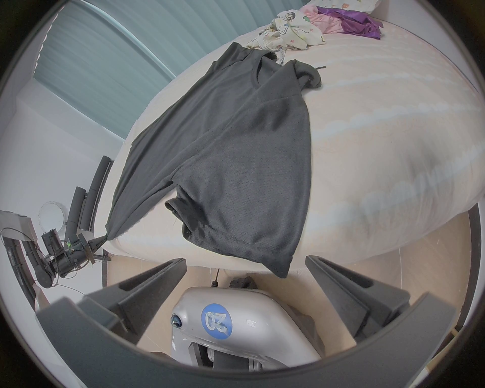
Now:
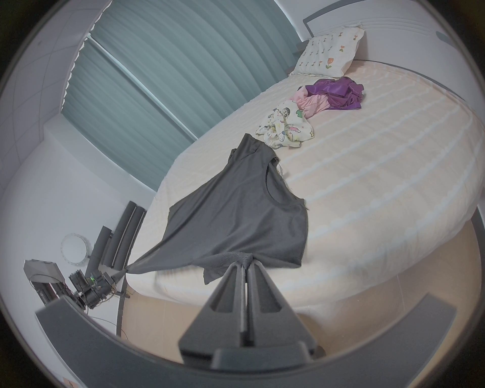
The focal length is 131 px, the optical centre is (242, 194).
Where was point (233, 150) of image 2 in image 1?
[214, 62]
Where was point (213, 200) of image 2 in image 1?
[179, 114]
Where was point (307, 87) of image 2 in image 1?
[318, 7]
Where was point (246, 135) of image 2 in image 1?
[234, 44]
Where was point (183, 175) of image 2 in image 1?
[154, 110]
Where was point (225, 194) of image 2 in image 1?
[196, 102]
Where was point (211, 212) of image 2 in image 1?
[174, 127]
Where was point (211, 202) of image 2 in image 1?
[176, 117]
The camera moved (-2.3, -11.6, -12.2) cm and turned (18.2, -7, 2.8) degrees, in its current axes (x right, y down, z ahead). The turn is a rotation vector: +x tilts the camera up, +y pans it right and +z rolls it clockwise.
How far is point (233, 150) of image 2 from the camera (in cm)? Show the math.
Match in image 1: (214, 62)
Lens distortion: too large to triangulate
Estimated depth ≈ 55.7 cm
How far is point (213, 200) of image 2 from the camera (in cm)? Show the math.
Match in image 1: (179, 114)
Lens distortion: too large to triangulate
Estimated depth ≈ 46.7 cm
